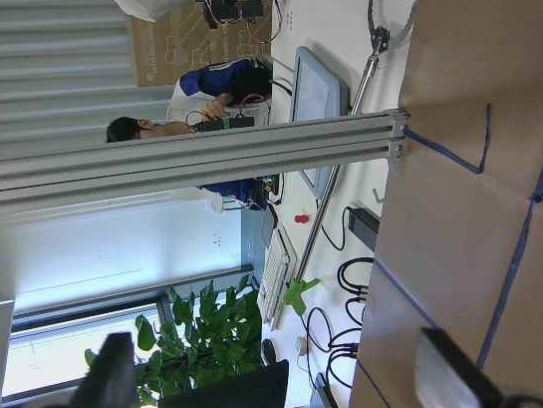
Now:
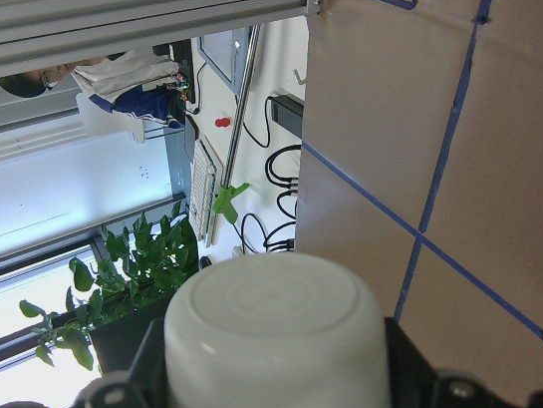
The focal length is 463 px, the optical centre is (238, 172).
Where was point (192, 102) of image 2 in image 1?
[275, 193]
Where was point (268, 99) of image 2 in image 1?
[346, 209]
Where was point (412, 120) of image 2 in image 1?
[475, 265]
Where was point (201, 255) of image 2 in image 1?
[264, 338]
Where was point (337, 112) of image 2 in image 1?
[408, 241]
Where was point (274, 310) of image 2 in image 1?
out of view
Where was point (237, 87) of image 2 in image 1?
[319, 192]
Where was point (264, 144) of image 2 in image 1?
[338, 247]
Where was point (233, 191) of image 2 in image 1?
[304, 285]
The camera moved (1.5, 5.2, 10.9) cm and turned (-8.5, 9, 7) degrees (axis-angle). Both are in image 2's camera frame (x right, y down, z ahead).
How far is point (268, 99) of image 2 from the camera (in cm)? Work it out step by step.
Match in image 1: (346, 209)
Lens distortion: small
Corrected for the turn = (346, 209) rotated by (8.5, -9, -7) degrees = (271, 131)
Disparity in y = 131 - 99 = 32 px
Pixels from centre = 131 - 172 = -41 px
Depth = (focal length * move down - pixels from centre * move ahead) / disparity = (463 * 5.2 - (-41) * 10.9) / 32 = (2407.6 - (-446.9)) / 32 = 2854.5 / 32 = 89.2 cm
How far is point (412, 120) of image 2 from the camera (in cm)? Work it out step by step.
Match in image 1: (475, 265)
Lens distortion: small
Corrected for the turn = (475, 265) rotated by (8.5, -9, -7) degrees = (392, 169)
Disparity in y = 169 - 120 = 49 px
Pixels from centre = 169 - 172 = -3 px
Depth = (focal length * move down - pixels from centre * move ahead) / disparity = (463 * 5.2 - (-3) * 10.9) / 49 = (2407.6 - (-32.7)) / 49 = 2440.3 / 49 = 49.8 cm
